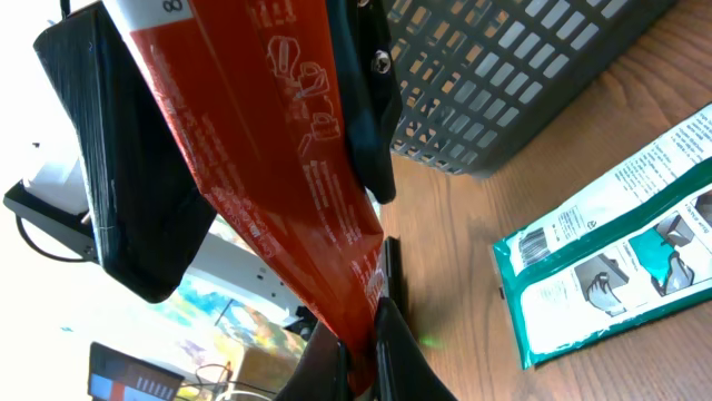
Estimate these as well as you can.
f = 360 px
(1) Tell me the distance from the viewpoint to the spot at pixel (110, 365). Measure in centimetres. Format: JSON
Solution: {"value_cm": 138.6}
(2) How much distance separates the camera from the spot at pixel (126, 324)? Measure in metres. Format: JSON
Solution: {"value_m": 1.555}
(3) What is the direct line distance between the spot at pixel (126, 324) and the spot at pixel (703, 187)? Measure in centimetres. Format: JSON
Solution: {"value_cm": 187.6}
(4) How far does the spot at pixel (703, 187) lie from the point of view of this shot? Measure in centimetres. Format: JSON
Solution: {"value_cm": 24.6}
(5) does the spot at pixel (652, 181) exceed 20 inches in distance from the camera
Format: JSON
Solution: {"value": false}
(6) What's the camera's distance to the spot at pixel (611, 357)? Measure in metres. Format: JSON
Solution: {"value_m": 0.267}
